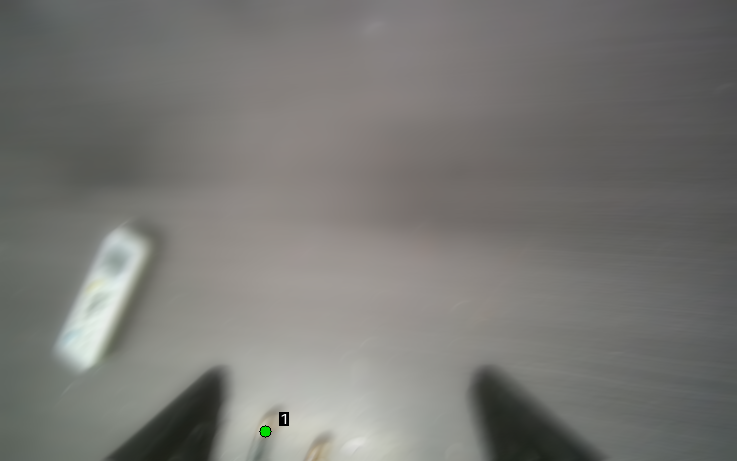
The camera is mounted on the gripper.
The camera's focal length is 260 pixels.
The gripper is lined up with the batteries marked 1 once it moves 0.08 metres to the left and 0.17 metres down.
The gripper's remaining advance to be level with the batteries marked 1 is 0.07 metres.
